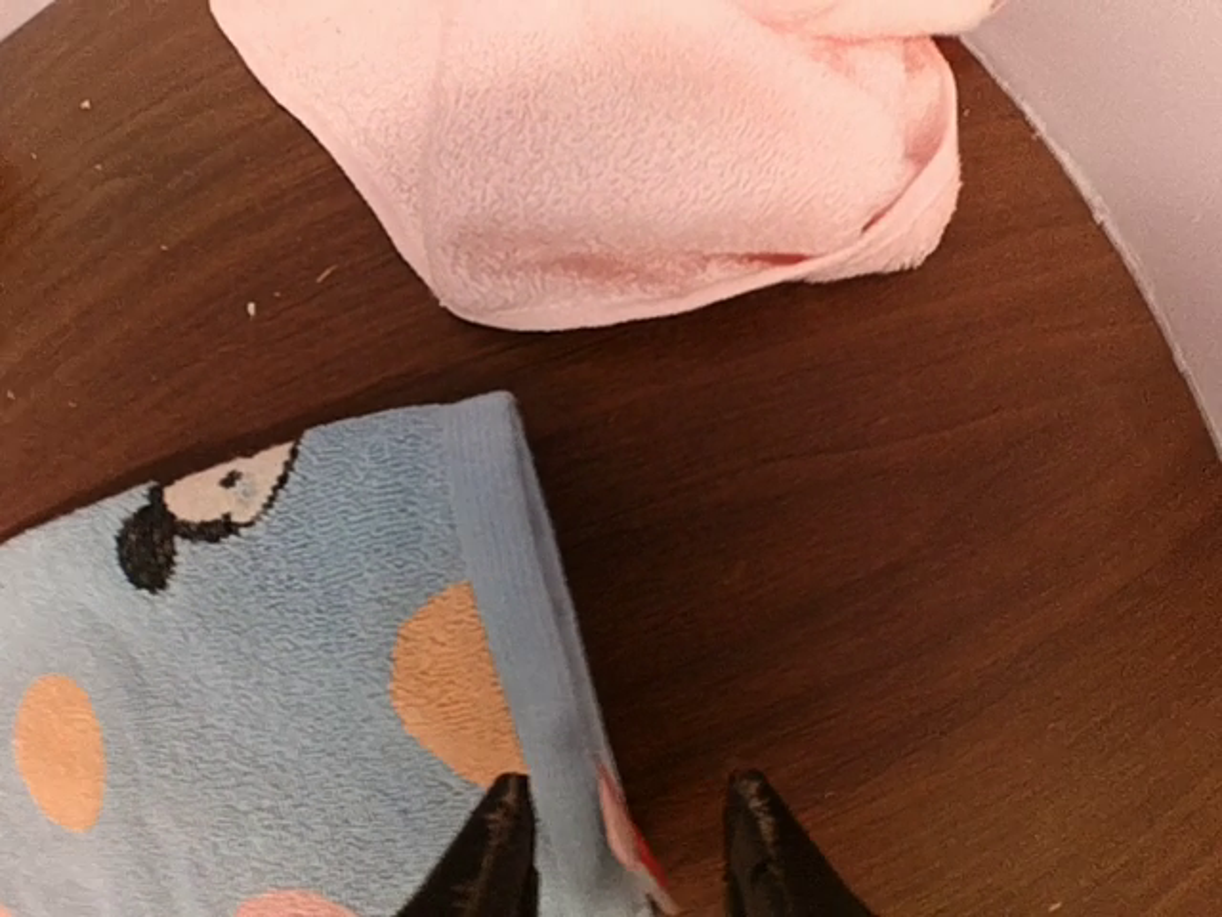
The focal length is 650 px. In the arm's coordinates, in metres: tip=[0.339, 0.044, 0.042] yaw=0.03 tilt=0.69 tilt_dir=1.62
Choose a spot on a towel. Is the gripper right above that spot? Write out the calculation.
Towel: at (277, 660)
Spot straight below the gripper: (634, 760)
Gap right in the image ≈ -0.073 m
Gap up in the image ≈ 0.019 m
Image right, in the arm's axes = (cos(yaw), sin(yaw)) = (cos(0.03), sin(0.03)) = (1.000, 0.030)
Image up, in the arm's axes = (-sin(yaw), cos(yaw)) = (-0.030, 1.000)
Move = gap right · image right + gap up · image up = -0.073 · (1.000, 0.030) + 0.019 · (-0.030, 1.000) = (-0.074, 0.017) m
Target = tip + move = (0.339, 0.044) + (-0.074, 0.017) = (0.265, 0.061) m
Length of the move = √((-0.074)² + 0.017²) = 0.076 m
Lined up (within 0.02 m)? 0.076 ≥ 0.02, so no
